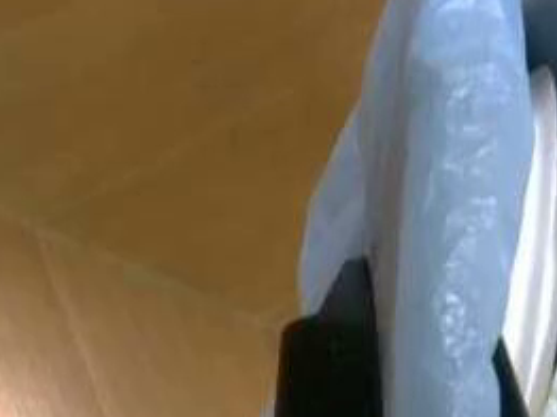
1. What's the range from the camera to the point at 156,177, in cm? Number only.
63.1
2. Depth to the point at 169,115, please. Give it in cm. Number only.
65.0
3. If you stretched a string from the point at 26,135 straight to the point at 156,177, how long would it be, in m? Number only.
0.112
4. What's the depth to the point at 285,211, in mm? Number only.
645
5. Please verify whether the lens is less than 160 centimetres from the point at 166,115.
Yes.
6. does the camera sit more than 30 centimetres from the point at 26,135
Yes.
